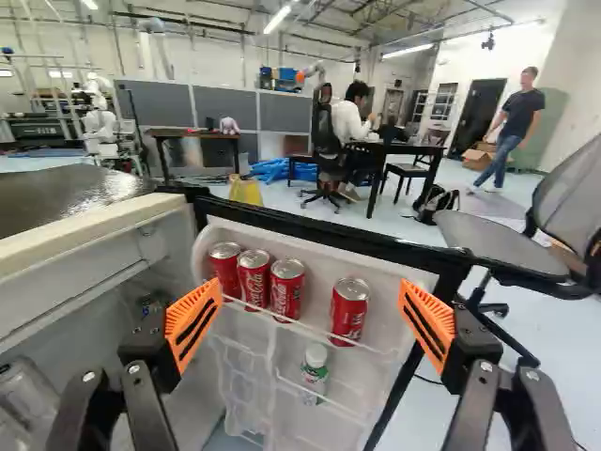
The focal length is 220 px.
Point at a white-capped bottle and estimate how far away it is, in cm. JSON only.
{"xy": [315, 373], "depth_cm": 41.0}
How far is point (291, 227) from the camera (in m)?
0.37
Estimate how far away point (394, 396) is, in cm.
42.8
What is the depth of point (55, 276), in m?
0.33
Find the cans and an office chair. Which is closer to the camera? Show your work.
Cans: at (286, 290), depth ≈ 35.1 cm
Office chair: at (502, 246), depth ≈ 89.1 cm
Depths: 35.1 < 89.1
Closer: cans
